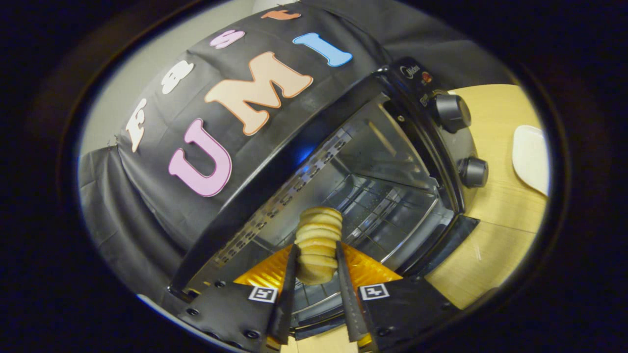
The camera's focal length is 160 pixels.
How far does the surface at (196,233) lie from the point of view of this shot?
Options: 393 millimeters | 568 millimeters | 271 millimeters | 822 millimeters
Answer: 568 millimeters
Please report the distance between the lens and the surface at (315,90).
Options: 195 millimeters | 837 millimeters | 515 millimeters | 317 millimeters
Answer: 515 millimeters
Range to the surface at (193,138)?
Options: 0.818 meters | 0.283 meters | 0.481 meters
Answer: 0.481 meters
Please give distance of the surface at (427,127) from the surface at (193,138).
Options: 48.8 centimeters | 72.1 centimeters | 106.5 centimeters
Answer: 72.1 centimeters
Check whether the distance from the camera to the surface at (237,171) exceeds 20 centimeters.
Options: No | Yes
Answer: Yes
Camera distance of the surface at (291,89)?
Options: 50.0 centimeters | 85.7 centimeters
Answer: 50.0 centimeters
